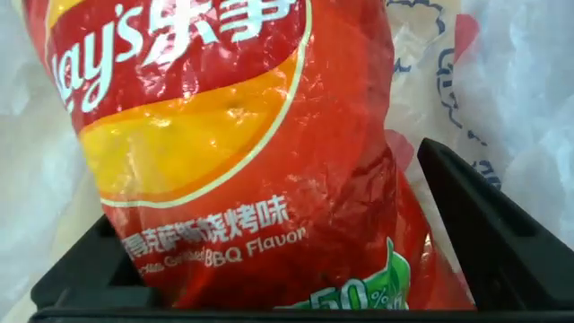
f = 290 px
I need to know which of the surface at (518, 248) and the surface at (44, 246) is farther from the camera.
The surface at (44, 246).
How far from the camera would you say the surface at (560, 259) is? A rough figure will do.
Approximately 3 in.
From the viewpoint of this shot, is the surface at (109, 200) under 5 in away?
Yes.
